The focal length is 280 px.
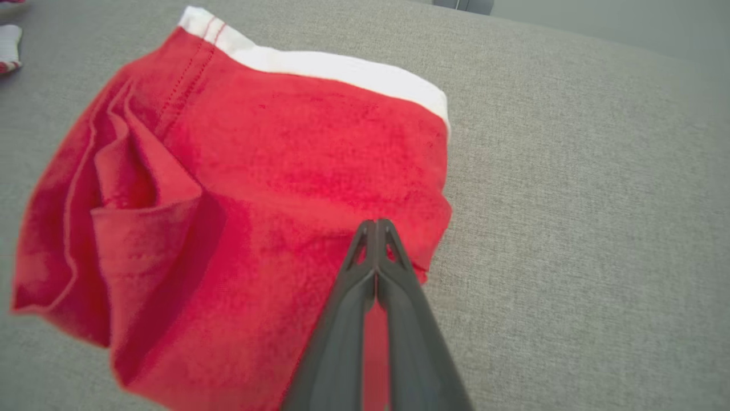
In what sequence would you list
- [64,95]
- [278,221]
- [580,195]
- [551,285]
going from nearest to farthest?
[278,221], [551,285], [580,195], [64,95]

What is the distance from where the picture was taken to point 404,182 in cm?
14.6

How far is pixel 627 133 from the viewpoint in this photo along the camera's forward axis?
0.659 ft

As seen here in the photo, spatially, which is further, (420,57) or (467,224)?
(420,57)

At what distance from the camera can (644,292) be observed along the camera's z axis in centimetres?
15.7

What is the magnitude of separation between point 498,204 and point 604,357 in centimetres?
9.8

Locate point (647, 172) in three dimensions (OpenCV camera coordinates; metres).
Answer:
(0.197, -0.022, 0.188)

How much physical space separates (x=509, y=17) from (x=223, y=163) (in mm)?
592

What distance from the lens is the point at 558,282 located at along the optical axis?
0.517 feet

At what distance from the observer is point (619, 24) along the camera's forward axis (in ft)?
1.518

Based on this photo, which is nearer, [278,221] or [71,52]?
[278,221]

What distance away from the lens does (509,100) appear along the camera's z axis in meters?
0.208

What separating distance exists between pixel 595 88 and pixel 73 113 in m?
0.404

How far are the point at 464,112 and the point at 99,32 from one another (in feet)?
1.056

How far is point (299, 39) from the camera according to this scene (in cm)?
23.1

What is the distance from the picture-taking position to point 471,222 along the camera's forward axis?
169 millimetres

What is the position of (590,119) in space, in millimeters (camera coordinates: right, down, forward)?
(168, -63, 204)

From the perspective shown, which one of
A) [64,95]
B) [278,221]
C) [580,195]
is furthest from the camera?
[64,95]

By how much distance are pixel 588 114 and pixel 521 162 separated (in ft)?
0.257

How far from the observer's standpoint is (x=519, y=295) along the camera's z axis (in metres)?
0.154

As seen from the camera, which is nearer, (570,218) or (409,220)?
(409,220)

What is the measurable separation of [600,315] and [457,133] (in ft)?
0.448

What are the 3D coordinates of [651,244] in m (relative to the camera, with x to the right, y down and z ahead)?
(0.179, 0.025, 0.168)
